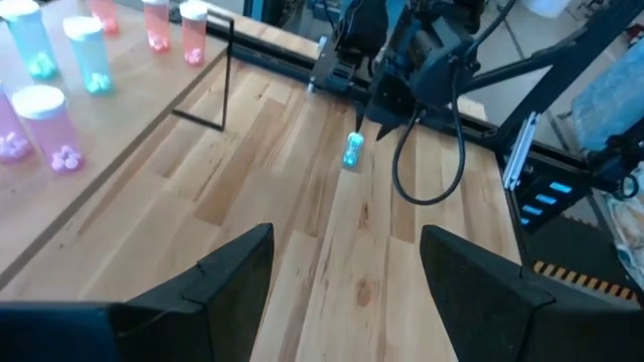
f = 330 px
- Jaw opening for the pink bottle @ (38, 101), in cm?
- 2.6 centimetres
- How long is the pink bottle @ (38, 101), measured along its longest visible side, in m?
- 0.064 metres
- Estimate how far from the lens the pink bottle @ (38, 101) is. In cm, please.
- 20.5 centimetres
